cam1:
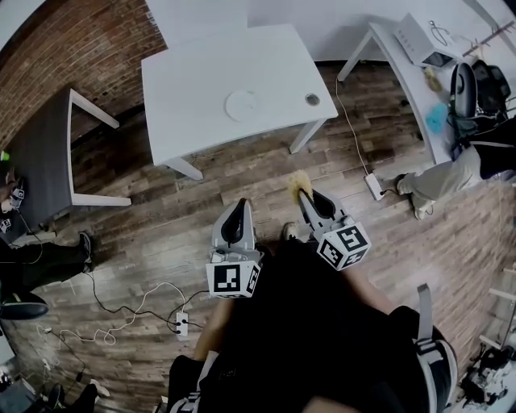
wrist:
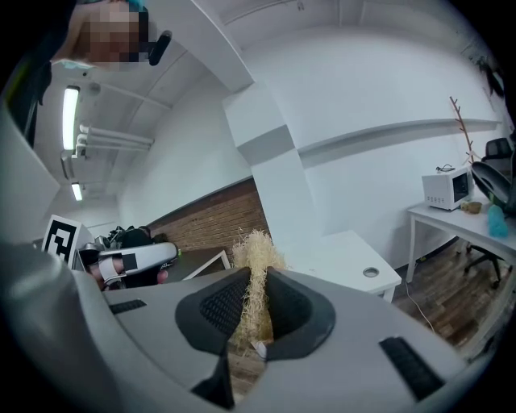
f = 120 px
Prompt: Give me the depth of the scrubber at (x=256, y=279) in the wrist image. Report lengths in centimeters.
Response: 10.0 centimetres

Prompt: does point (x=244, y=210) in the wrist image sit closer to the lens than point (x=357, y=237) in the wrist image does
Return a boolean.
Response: false

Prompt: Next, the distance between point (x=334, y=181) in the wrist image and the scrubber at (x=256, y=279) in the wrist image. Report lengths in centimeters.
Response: 107.6 centimetres

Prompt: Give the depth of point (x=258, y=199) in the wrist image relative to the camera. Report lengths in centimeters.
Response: 120.5 centimetres

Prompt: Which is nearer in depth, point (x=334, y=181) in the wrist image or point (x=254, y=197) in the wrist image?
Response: point (x=334, y=181) in the wrist image

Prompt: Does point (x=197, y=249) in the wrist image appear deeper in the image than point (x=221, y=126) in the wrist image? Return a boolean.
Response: true

